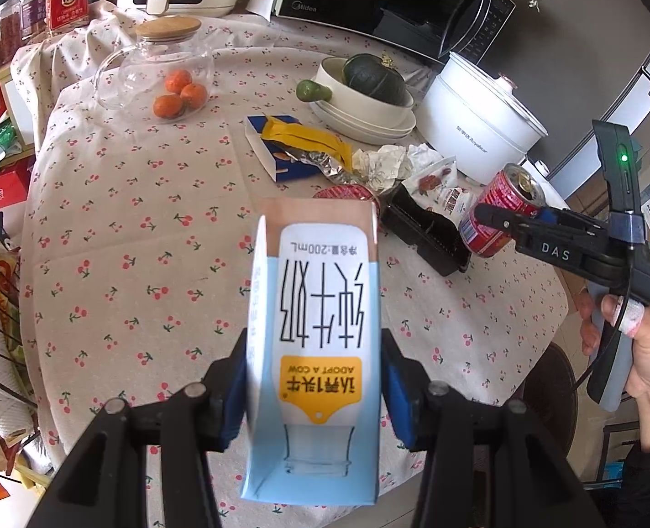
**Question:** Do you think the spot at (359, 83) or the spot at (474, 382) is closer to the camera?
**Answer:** The spot at (474, 382)

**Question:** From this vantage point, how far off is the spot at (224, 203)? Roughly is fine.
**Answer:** 26 cm

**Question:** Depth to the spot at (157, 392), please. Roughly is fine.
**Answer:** 16 cm

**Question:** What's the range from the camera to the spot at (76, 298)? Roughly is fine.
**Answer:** 16 cm

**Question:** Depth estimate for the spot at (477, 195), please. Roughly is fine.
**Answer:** 44 cm

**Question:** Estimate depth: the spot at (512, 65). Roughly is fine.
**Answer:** 48 cm

